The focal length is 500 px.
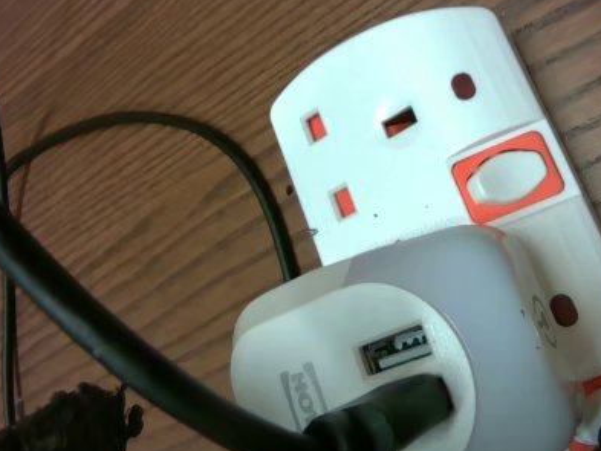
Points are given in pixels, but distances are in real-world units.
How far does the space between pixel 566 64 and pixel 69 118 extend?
214 mm

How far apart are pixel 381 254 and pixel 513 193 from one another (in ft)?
0.12

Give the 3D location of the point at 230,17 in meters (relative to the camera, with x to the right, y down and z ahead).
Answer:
(-0.025, -0.076, 0.187)

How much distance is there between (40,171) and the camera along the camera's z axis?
25.8cm

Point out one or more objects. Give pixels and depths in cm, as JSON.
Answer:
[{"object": "socket", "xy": [526, 112], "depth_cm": 10.7}, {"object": "white adapter", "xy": [389, 364], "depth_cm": 8.4}]

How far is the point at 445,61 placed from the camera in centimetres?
11.3

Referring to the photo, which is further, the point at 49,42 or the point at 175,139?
the point at 49,42

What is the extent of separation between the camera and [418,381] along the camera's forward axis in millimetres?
75

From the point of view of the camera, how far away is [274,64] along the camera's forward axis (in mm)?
175

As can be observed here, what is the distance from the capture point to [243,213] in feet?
0.60

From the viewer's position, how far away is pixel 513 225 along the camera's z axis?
104 millimetres

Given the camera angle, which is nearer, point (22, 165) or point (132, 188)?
point (132, 188)

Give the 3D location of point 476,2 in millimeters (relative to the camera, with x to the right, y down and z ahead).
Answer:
(49, -62, 133)

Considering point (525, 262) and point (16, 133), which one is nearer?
point (525, 262)

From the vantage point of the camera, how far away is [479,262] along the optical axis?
0.261 feet

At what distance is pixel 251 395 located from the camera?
0.10 meters

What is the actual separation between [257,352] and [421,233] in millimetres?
46
